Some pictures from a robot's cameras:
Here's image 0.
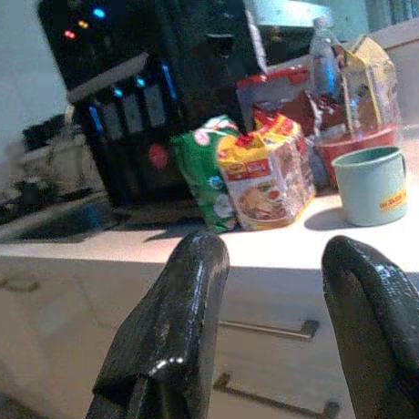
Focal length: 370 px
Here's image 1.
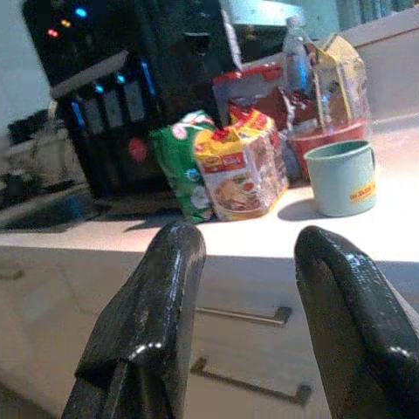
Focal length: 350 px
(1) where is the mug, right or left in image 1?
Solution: Right.
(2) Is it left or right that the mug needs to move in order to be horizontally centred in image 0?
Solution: Left.
